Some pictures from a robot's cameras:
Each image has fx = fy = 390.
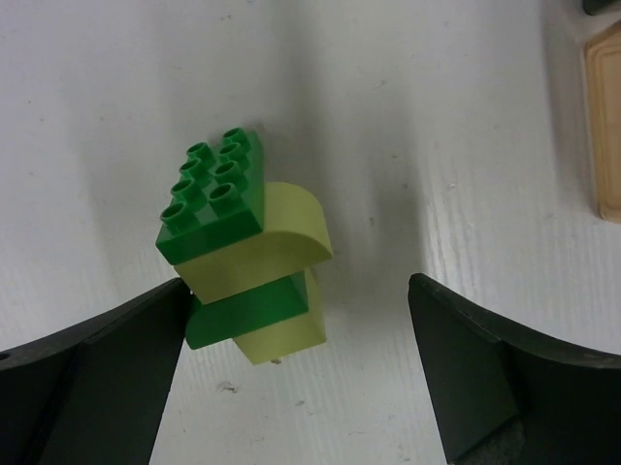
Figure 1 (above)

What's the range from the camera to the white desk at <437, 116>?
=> 157mm
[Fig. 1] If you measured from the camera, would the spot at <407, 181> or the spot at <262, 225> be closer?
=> The spot at <262, 225>
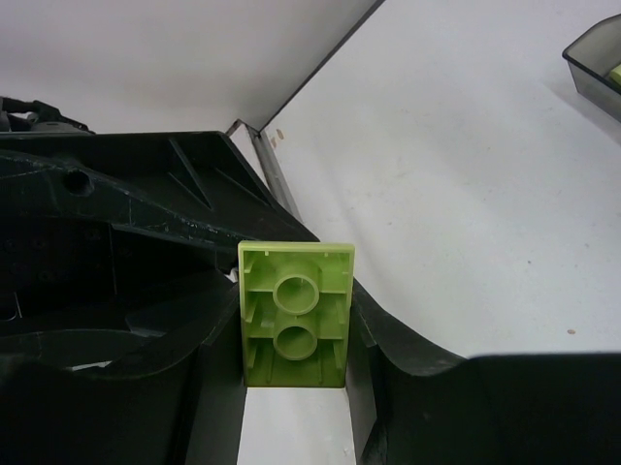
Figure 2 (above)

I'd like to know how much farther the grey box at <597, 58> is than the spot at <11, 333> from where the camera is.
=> 214mm
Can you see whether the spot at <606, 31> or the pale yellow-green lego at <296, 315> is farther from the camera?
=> The spot at <606, 31>
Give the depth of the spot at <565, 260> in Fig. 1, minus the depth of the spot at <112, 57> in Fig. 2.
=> -442mm
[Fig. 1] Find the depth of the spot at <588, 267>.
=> 162mm
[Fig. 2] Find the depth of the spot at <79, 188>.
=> 128mm
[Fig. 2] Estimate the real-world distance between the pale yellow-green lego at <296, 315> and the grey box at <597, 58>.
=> 410mm
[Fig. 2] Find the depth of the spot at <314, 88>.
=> 650mm
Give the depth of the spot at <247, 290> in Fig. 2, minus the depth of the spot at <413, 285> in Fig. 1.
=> -35mm
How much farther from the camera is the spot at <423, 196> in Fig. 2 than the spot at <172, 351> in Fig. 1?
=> 333mm
